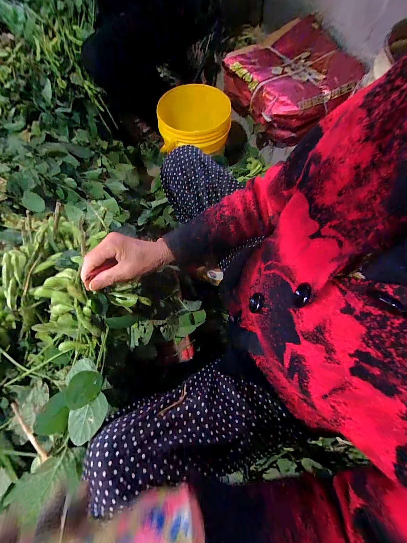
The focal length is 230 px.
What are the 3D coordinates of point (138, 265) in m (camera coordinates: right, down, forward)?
(-0.092, -0.009, 0.324)

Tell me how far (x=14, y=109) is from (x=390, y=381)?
3.256 ft

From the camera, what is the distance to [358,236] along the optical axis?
197 mm

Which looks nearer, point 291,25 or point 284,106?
point 284,106

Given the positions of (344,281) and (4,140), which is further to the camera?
(4,140)

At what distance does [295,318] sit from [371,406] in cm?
10.3

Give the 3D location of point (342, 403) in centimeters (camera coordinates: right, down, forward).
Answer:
(11.5, 10.9, 18.7)

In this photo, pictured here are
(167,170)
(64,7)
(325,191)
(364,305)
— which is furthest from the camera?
(64,7)

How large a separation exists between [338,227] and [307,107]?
2.241ft

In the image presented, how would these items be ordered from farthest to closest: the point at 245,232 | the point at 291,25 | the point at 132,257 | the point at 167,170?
the point at 291,25 → the point at 167,170 → the point at 245,232 → the point at 132,257

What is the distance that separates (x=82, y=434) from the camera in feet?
0.941

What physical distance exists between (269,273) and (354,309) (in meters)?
0.138

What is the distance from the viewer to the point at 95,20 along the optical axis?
0.671m

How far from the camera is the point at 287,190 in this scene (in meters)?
0.306

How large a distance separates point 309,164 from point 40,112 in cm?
78.8

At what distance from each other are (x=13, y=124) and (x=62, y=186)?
28.7cm

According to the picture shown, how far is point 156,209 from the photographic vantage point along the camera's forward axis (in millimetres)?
752

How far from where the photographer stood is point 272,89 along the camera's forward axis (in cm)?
70.4

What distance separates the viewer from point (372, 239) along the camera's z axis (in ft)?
0.612

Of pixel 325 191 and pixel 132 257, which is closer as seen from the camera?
pixel 325 191

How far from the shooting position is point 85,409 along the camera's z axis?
30.1 cm

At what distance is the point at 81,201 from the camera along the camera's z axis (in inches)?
25.07

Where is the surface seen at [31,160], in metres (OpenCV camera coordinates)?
(-0.411, -0.264, 0.542)
